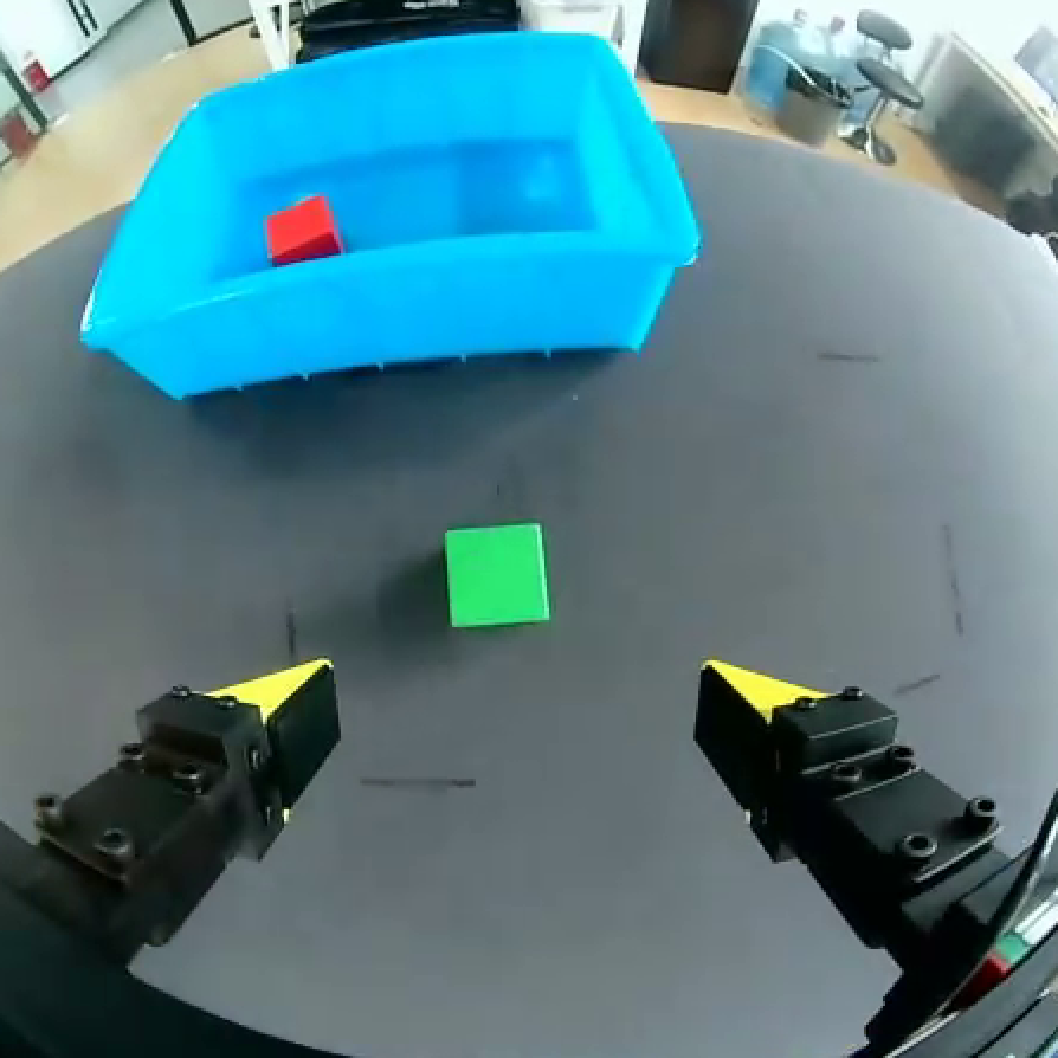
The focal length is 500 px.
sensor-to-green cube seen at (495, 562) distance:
15.2 cm
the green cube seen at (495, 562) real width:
3.0 cm
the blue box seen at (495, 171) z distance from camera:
22.7 cm
